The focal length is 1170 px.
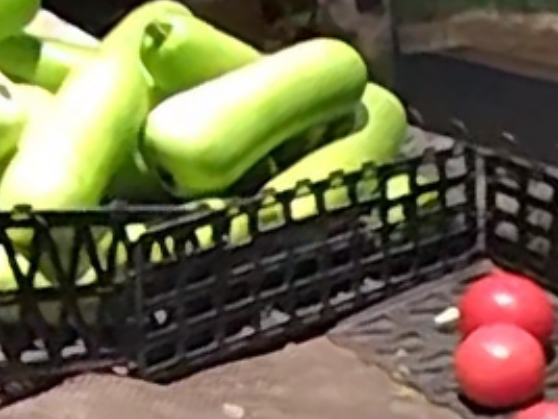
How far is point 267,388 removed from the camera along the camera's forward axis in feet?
2.814

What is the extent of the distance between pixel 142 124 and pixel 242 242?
0.147 m

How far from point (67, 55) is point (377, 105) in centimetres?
28.6

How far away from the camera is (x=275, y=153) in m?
0.978

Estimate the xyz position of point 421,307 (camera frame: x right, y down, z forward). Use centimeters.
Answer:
(12.1, 8.3, 99.4)

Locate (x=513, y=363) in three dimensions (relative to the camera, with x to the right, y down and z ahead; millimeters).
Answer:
(169, 111, 839)

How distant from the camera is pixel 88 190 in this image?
90.4 cm

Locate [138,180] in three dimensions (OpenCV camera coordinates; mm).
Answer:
(-113, -23, 957)

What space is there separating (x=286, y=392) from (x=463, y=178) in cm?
30.9

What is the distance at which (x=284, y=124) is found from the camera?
0.973m

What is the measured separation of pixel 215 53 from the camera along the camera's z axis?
108.7cm

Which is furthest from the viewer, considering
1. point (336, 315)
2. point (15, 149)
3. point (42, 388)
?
point (336, 315)

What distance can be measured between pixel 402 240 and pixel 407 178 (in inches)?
2.15

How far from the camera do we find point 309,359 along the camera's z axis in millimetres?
910

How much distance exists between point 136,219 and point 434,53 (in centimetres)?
172.5

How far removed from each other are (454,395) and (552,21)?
1.624m

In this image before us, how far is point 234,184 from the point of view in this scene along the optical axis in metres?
0.943

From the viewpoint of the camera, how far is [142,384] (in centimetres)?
79.6

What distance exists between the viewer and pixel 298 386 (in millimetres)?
863

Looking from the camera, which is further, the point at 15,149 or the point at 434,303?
the point at 434,303

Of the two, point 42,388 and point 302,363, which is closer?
point 42,388

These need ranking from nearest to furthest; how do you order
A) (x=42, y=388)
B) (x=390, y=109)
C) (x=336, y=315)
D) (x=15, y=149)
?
1. (x=42, y=388)
2. (x=15, y=149)
3. (x=336, y=315)
4. (x=390, y=109)
